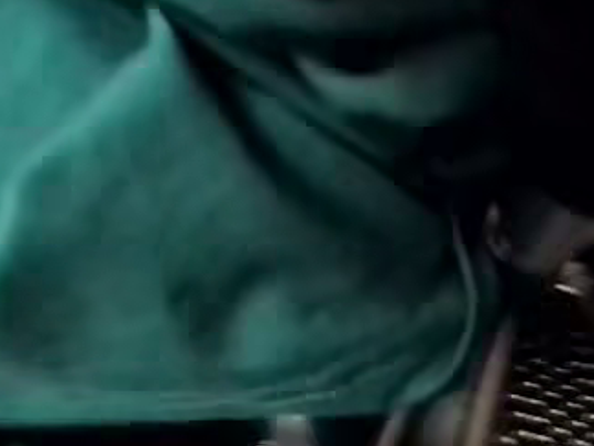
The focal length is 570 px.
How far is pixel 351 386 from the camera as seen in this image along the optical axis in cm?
11.7

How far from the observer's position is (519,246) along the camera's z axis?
4.08 inches

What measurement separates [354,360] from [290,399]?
0.58 inches

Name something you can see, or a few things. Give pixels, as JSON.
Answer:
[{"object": "teal laundry", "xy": [83, 144]}]

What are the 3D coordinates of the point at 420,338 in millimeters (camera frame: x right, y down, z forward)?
(25, 24, 115)

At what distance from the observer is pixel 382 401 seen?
0.121 m

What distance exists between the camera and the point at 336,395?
0.117 metres

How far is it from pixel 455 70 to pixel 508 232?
0.034 m

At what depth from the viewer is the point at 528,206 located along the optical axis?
9.8cm

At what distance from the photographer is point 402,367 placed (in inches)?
4.63

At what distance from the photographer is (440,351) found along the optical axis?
0.117m

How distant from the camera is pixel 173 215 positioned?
93mm

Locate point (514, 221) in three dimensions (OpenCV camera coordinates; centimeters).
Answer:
(4.0, 0.0, 10.1)
